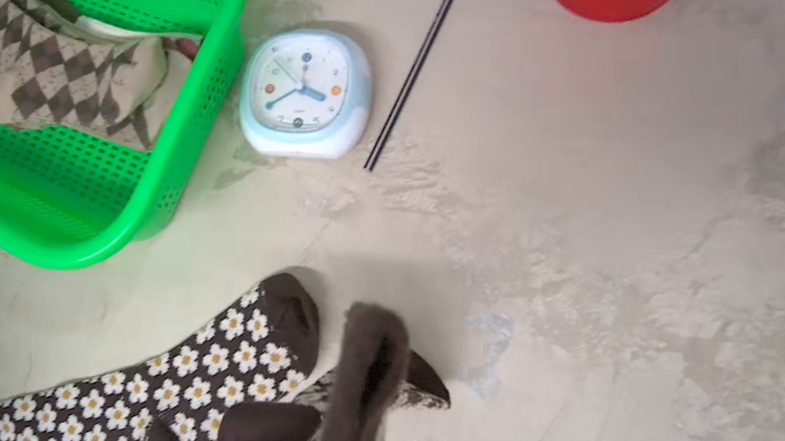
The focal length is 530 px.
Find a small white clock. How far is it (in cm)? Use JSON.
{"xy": [308, 86], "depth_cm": 41.8}
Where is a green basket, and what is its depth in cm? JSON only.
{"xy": [56, 194], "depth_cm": 46.9}
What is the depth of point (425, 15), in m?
0.44
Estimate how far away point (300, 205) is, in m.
0.43
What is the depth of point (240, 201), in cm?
43.9
